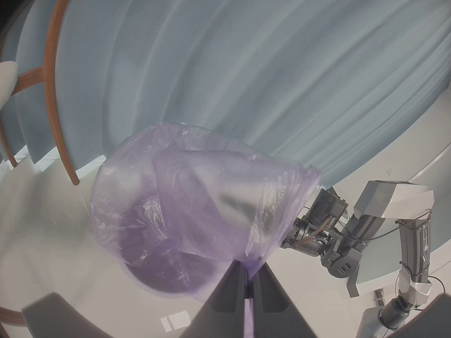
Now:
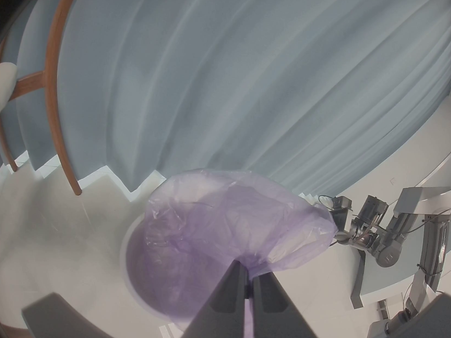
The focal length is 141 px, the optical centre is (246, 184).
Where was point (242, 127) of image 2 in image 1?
[233, 114]
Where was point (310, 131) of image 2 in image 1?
[302, 117]
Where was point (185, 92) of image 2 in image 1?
[176, 80]
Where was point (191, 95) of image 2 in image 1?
[181, 82]
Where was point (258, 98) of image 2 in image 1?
[248, 84]
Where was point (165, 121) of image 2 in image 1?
[157, 108]
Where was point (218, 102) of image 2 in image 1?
[208, 88]
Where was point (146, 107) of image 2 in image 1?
[138, 96]
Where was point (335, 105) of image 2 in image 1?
[328, 91]
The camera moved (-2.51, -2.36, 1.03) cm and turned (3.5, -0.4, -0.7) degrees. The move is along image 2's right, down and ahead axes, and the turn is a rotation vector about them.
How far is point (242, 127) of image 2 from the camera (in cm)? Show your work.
In image 1: (233, 114)
Lens distortion: too large to triangulate
Depth by eye ≈ 48.4 cm
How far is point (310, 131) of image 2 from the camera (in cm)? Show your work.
In image 1: (302, 117)
Lens distortion: too large to triangulate
Depth by eye ≈ 54.7 cm
